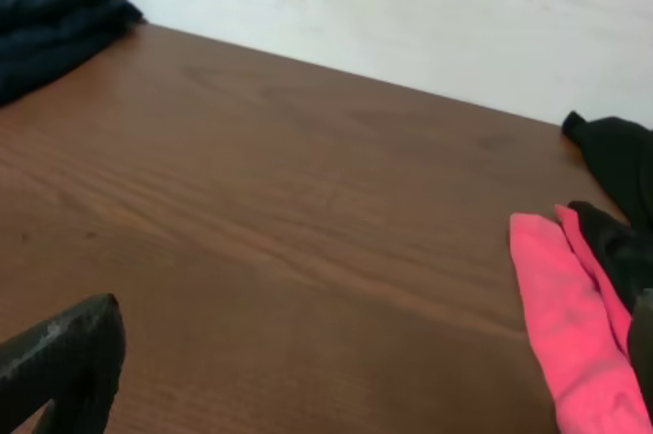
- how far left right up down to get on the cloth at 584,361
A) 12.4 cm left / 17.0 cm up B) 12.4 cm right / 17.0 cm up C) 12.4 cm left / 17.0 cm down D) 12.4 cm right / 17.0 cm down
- D
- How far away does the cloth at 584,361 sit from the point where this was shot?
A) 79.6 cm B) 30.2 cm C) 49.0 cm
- B
